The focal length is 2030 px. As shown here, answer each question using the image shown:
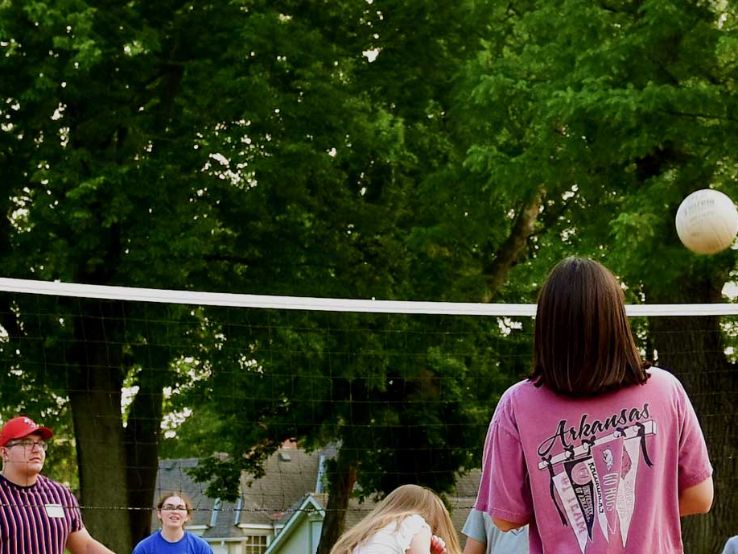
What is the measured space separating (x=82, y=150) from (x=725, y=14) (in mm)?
6512

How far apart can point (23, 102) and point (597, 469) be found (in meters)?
16.6

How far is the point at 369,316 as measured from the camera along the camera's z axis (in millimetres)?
20984

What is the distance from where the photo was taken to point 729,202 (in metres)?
10.9

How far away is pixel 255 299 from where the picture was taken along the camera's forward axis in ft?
37.3

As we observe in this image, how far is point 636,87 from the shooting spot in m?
17.9

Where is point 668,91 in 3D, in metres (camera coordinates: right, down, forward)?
(2.49, -1.55, 17.08)

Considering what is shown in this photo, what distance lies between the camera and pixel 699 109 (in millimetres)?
17333

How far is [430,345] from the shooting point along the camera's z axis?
21.8m

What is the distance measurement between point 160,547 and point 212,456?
569 inches

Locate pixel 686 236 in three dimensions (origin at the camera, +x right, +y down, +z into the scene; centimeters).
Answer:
(174, -22, 1129)

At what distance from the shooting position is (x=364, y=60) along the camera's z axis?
21701 mm

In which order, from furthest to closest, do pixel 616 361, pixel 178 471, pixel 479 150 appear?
pixel 178 471
pixel 479 150
pixel 616 361

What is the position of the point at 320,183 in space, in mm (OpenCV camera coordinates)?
(-508, -971, 21222)

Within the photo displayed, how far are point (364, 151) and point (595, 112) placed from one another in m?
4.28

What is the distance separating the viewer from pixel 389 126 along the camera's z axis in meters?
20.3

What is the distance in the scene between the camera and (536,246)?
77.9 ft

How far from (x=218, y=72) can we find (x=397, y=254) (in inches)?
117

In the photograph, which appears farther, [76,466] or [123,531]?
[76,466]

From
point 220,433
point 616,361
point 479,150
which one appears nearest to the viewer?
point 616,361

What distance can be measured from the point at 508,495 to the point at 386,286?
16996 mm

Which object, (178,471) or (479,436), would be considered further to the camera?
(178,471)

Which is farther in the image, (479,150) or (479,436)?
(479,436)
